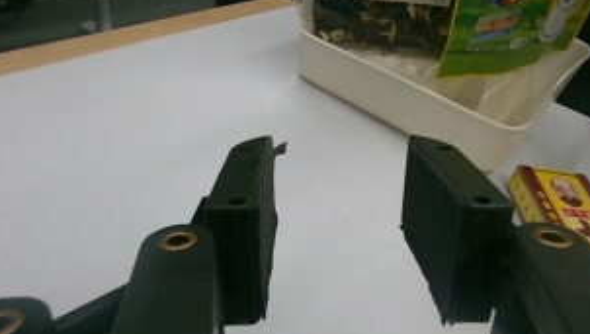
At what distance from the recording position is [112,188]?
0.277 metres

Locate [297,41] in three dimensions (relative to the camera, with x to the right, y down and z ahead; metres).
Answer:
(0.004, -0.145, 0.504)

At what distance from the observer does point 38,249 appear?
233 mm

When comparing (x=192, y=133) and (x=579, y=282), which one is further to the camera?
(x=192, y=133)

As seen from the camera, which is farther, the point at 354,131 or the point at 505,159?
the point at 354,131

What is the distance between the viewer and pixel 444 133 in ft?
1.132

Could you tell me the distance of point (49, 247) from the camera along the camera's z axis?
23.5cm

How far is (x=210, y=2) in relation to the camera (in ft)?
7.613

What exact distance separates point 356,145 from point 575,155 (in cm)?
22.8

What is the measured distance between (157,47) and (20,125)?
6.49 inches

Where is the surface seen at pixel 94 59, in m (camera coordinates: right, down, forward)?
(-0.182, -0.097, 0.400)

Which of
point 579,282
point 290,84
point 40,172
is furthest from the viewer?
point 290,84

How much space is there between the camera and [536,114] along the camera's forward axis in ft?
1.065

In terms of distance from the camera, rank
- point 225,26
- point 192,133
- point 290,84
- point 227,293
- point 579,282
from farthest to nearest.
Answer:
point 225,26 > point 290,84 > point 192,133 > point 227,293 > point 579,282

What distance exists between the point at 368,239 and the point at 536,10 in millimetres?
222

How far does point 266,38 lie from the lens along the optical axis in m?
0.496

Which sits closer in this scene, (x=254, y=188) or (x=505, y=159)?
(x=254, y=188)

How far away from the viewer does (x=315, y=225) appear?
27.8cm

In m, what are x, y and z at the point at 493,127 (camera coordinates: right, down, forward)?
(0.149, -0.029, 0.313)

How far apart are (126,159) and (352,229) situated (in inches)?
6.46

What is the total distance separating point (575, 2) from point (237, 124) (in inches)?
11.17

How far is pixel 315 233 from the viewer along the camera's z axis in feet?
0.896
